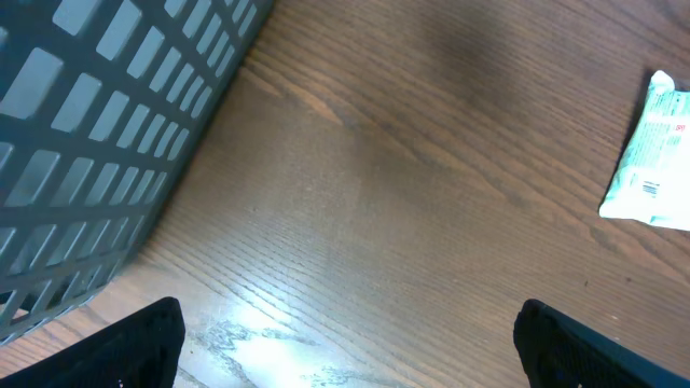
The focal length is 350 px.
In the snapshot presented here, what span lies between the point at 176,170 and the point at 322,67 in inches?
6.16

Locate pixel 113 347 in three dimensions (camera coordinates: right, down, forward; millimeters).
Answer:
(-48, 31, 71)

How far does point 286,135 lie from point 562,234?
26.4 centimetres

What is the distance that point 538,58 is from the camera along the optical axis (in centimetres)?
32.1

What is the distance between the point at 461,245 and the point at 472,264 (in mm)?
20

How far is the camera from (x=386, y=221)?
31.2cm

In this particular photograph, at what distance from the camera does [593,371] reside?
67 millimetres

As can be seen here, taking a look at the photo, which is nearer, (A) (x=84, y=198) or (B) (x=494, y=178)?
(A) (x=84, y=198)

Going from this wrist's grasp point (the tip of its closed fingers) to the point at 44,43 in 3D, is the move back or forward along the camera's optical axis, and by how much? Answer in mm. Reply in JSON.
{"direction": "forward", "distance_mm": 25}

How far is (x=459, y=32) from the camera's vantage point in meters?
0.322

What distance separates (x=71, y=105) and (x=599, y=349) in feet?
0.631

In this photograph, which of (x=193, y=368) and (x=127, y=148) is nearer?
(x=127, y=148)

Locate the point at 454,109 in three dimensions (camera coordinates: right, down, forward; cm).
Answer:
(9.7, -7.8, 31.8)

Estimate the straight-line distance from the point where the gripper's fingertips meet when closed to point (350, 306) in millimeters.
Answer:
222

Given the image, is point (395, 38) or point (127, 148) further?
point (395, 38)

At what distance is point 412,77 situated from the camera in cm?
31.9

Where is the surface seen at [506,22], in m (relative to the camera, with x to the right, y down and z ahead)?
(0.147, -0.161, 0.323)

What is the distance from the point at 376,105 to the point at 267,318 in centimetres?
21.3

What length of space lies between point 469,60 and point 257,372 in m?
0.338

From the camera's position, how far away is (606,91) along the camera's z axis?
32.0 cm

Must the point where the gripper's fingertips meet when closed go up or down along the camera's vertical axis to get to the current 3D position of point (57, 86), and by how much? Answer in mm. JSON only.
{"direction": "up", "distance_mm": 75}

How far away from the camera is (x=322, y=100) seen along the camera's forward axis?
1.040 feet

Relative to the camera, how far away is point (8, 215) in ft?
0.464

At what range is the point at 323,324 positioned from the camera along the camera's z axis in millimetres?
307

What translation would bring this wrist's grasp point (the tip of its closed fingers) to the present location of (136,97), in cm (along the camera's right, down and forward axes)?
(-11.0, -8.5, 8.6)
